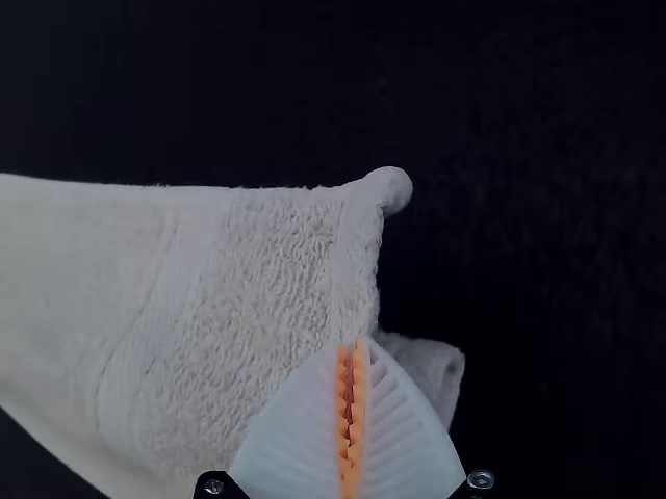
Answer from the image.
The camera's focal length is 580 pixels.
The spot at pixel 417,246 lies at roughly nineteen centimetres from the camera.
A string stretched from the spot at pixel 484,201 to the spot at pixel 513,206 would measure one centimetre.
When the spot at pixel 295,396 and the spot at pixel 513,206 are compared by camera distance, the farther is the spot at pixel 513,206.
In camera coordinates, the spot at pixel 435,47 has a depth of twenty centimetres.
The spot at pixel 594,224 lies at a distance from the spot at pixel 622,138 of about three centimetres.
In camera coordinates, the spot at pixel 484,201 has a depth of eighteen centimetres.
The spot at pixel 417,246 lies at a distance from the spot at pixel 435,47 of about eight centimetres.
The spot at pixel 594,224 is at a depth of sixteen centimetres.
